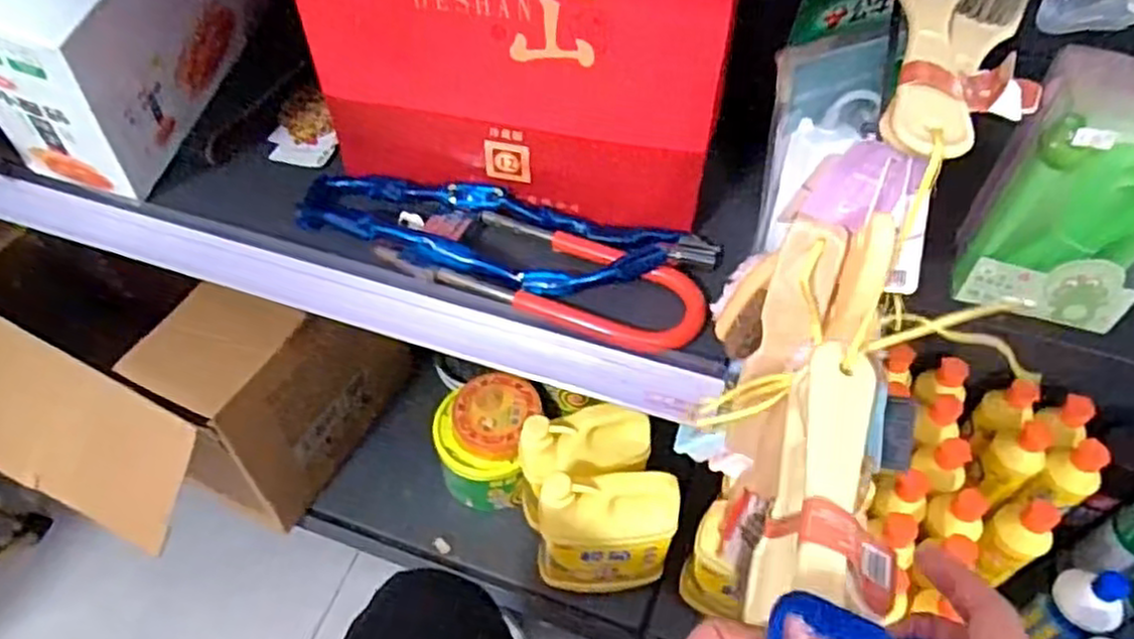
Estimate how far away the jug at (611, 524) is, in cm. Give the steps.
Endpoints: (523, 513), (679, 513)
True size ≈ 17.1 cm
Size in pixels = 679 − 523 = 156 px
Focal length ≈ 740 px
Distance from the camera = focal length × true size / size in pixels = 740 × 17.1 / 156 = 81.1 cm
